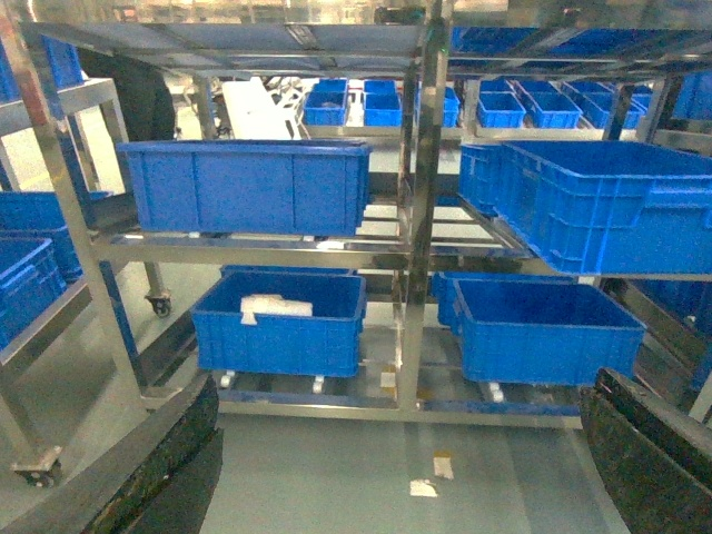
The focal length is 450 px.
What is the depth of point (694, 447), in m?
0.073
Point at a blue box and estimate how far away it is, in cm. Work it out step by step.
Location: (315, 345)
Edges: (192, 319), (362, 327)
Span in the image = sqrt((362 - 192)^2 + (327 - 319)^2) = 170 px
Real span: about 41.8 cm
Depth = focal length * real span / span in the image = 450 * 41.8 / 170 = 110.6 cm
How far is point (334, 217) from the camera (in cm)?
87.9
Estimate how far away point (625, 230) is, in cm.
69.1
